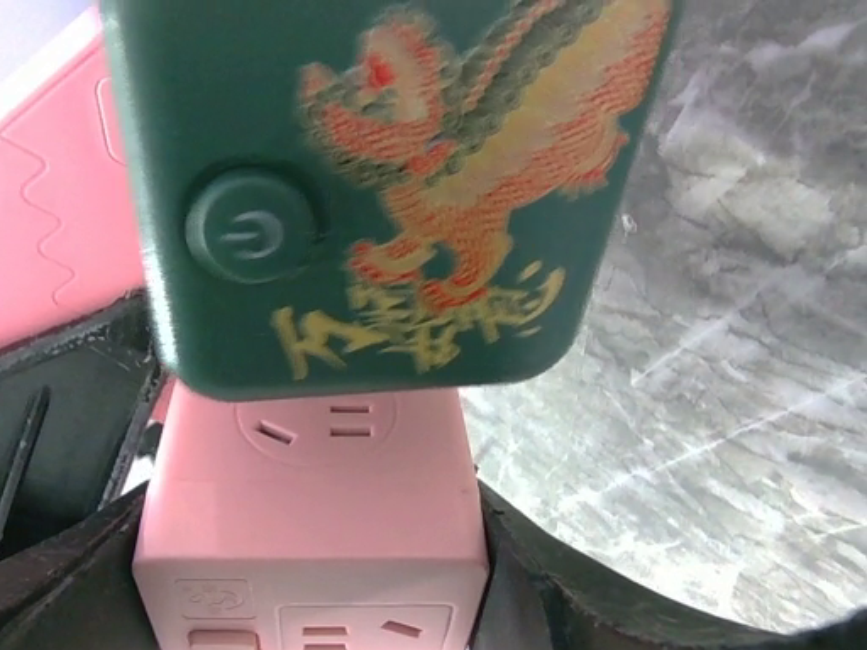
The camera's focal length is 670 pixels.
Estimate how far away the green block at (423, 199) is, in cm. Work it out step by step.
Physical size ≈ 5.2 cm
Endpoints: (136, 199), (618, 199)
Size in pixels = 618 − 136 = 482 px
Distance = focal length × physical size / size in pixels = 670 × 5.2 / 482 = 7.2 cm
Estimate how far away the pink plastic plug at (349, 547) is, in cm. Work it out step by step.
Physical size ≈ 5.5 cm
Endpoints: (139, 544), (485, 550)
Size in pixels = √((485 − 139)² + (550 − 544)²) = 346 px
Distance = focal length × physical size / size in pixels = 670 × 5.5 / 346 = 10.7 cm
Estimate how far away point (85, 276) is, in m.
0.137
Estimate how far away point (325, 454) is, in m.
0.120
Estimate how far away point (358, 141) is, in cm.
6.5
